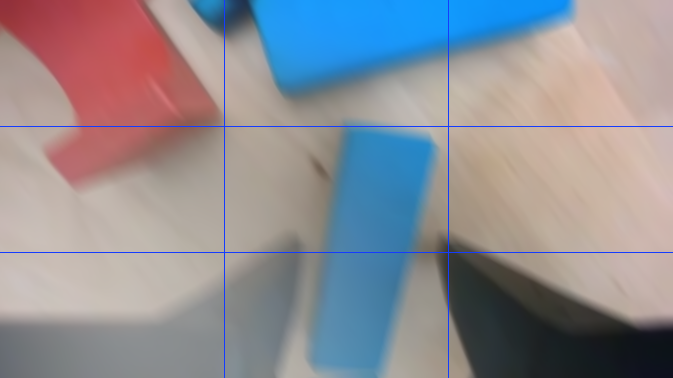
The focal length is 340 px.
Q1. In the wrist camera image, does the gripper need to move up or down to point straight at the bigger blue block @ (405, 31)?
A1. Up, toward the bigger blue block @ (405, 31).

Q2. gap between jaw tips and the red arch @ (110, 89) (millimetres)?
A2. 82 mm, roughly.

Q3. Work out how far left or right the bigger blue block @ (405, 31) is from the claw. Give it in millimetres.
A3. Roughly 6 mm to the right for the bigger blue block @ (405, 31).

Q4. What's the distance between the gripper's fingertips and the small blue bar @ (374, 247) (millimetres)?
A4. Close to 14 mm.

